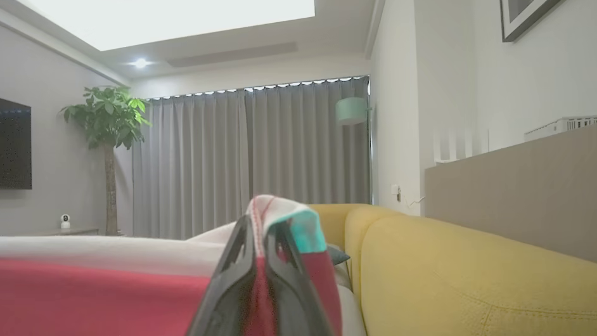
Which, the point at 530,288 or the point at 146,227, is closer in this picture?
the point at 530,288

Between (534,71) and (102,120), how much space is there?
3.37 meters

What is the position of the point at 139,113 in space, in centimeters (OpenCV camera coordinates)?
(-175.9, -61.5, 334.4)

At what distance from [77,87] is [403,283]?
3728 mm

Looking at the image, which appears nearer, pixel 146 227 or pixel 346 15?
pixel 346 15

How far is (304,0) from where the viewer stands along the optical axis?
2.82 m

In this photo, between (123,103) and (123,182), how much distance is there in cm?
108.8

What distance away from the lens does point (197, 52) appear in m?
3.60

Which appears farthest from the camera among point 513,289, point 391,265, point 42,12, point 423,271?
point 42,12

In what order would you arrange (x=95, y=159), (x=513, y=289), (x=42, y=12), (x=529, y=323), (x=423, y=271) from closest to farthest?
(x=529, y=323)
(x=513, y=289)
(x=423, y=271)
(x=42, y=12)
(x=95, y=159)

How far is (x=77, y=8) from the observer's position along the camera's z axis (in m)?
2.62

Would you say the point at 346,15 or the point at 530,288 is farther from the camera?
the point at 346,15

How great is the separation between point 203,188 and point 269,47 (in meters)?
1.81

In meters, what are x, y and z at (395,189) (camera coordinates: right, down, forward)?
(0.653, 0.155, 2.217)

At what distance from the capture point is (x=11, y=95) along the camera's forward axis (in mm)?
2368

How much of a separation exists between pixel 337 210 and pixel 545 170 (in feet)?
6.83

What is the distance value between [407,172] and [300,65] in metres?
2.34

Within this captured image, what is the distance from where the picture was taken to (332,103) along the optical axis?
376.5 centimetres

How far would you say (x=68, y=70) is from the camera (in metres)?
3.03

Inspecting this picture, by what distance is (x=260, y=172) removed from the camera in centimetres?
376.4

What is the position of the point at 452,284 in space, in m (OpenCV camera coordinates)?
(0.217, 0.166, 0.457)

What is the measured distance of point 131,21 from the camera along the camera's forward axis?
2.89 m

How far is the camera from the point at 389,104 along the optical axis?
2495 millimetres
